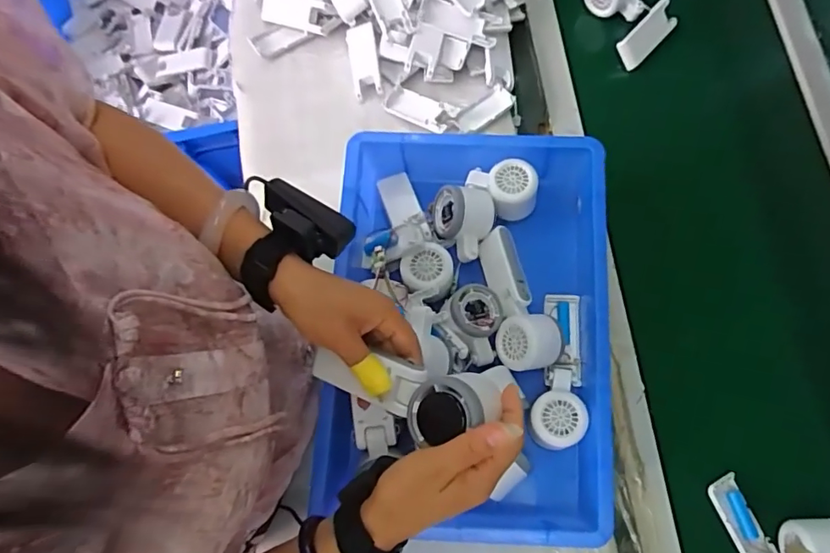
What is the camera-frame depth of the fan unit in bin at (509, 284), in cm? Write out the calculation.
Edges: (483, 239), (549, 366)
True size across the line of sight ~ 15.7 cm
Size in the image = sqrt((549 - 483)**2 + (366 - 239)**2) = 143 px
Focal length ~ 500 px
Distance = focal length * true size / size in the image = 500 * 15.7 / 143 = 54.9 cm
